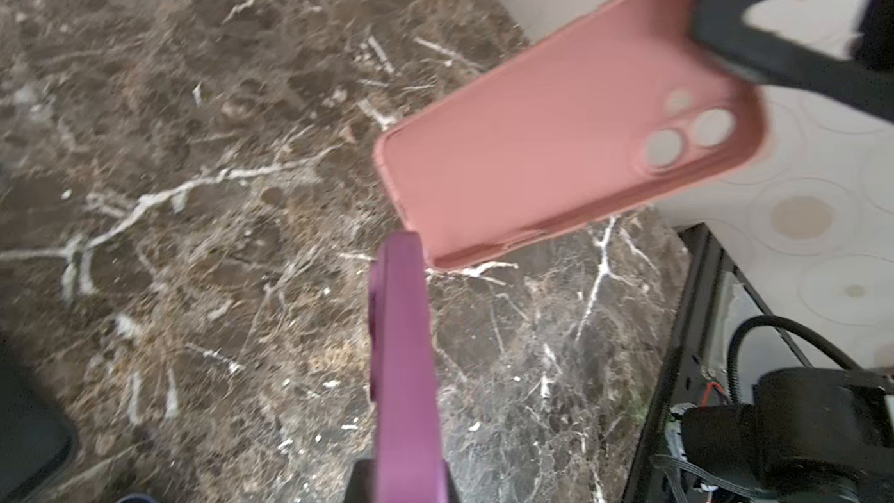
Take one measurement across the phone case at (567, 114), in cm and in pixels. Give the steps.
Physical size ≈ 7.5 cm
Opposite edges: (534, 46), (616, 212)
Size in pixels = sqrt((616 - 534)^2 + (212 - 46)^2) = 185 px
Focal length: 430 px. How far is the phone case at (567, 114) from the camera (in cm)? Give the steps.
Distance = focal length * physical size / size in pixels = 430 * 7.5 / 185 = 17.4 cm
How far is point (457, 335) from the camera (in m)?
0.331
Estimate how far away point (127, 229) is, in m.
0.245
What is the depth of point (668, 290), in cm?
49.7
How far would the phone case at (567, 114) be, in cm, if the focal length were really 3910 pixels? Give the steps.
Distance = focal length * physical size / size in pixels = 3910 * 7.5 / 185 = 158.5 cm
